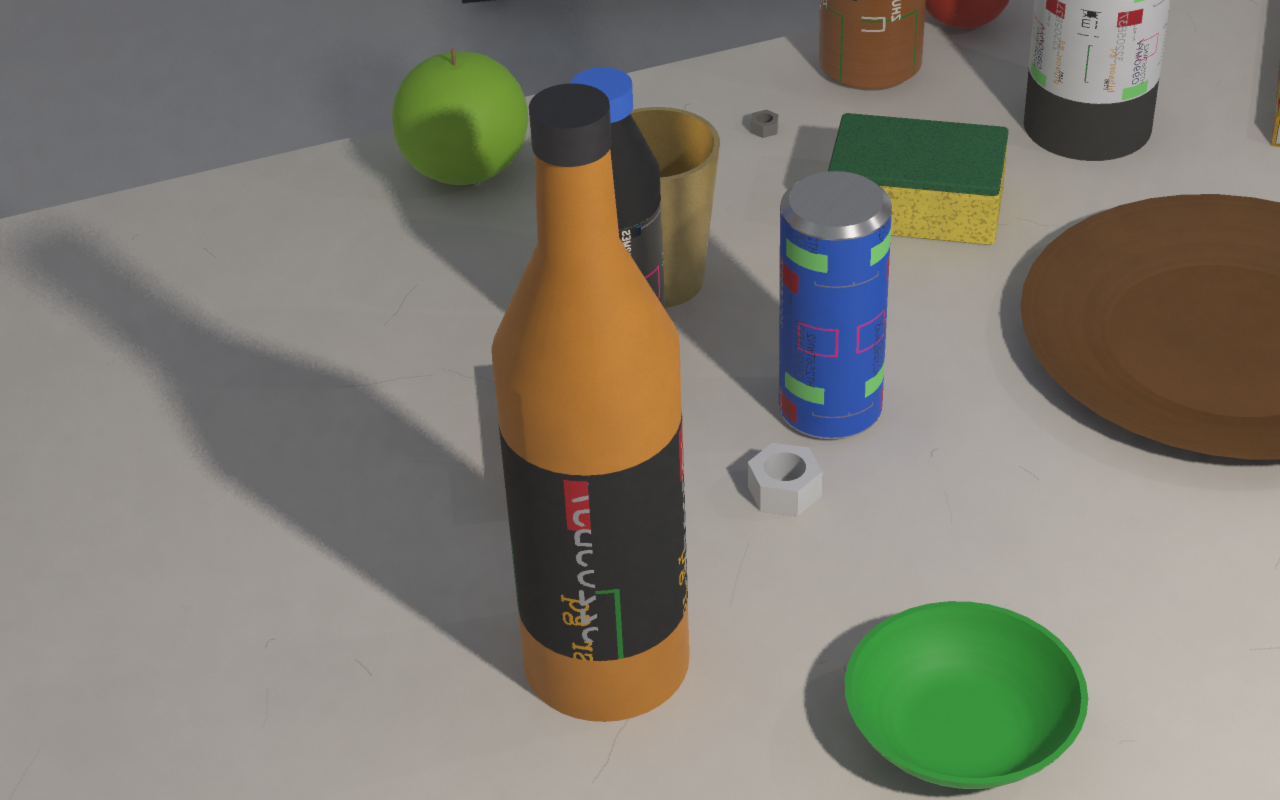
- What's the minimum gripper opening that fits around the sponge at (x=929, y=173) (mm)? No need to be exact.
= 97
- Does a 80 mm opening suffice to grasp the can at (x=833, y=303) across its width?
= yes
- Which of the bowl at (x=966, y=694) and the nut at (x=764, y=123) is at the greater distance from the camera?
= nut
- Estimate the physical length of the can at (x=833, y=303) from the picture. [mm] No need to be exact.
= 139
